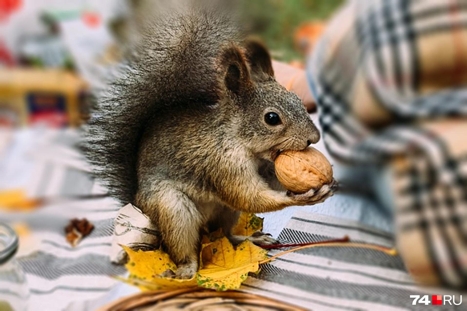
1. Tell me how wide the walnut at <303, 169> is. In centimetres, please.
About 3.1 centimetres across.
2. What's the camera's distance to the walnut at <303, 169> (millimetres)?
Roughly 480 millimetres from the viewpoint.
